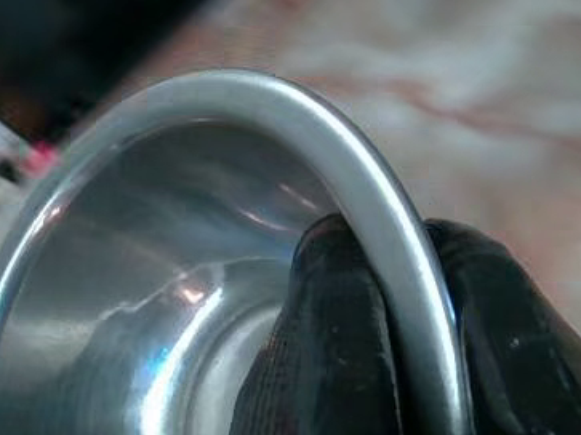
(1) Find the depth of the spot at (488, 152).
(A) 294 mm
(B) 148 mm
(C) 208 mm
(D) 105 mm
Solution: (A)
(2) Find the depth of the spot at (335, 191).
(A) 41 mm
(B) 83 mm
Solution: (B)
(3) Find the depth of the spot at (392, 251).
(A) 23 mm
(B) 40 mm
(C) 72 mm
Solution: (C)
